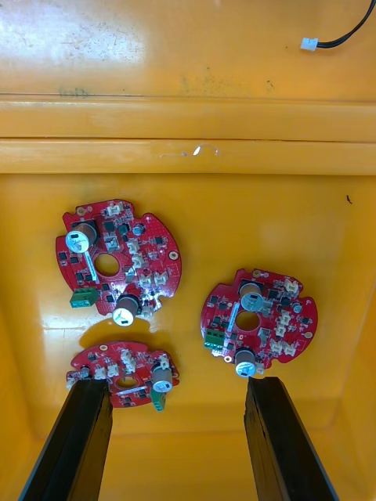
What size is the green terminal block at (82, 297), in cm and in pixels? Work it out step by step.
Real size ≈ 2.1 cm
Opposite edges: (70, 299), (99, 295)
Apparent size = √((99 - 70)² + (299 - 295)²) = 29 px
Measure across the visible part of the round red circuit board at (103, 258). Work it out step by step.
Real size ≈ 9.0 cm
Opposite edges: (57, 258), (179, 258)
Apparent size = 179 - 57 = 122 px
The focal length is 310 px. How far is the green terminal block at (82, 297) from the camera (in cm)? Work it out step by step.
Distance from the camera = focal length × real size / apparent size = 310 × 2.1 / 29 = 22.4 cm
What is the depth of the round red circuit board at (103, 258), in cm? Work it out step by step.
Distance from the camera = focal length × real size / apparent size = 310 × 9.0 / 122 = 22.9 cm
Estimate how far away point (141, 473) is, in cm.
28.4
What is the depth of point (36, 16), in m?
0.170
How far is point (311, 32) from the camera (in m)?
0.179
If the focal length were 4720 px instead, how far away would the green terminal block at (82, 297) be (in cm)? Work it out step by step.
Distance from the camera = focal length × real size / apparent size = 4720 × 2.1 / 29 = 341.8 cm
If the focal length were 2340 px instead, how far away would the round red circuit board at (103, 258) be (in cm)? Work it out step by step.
Distance from the camera = focal length × real size / apparent size = 2340 × 9.0 / 122 = 172.6 cm
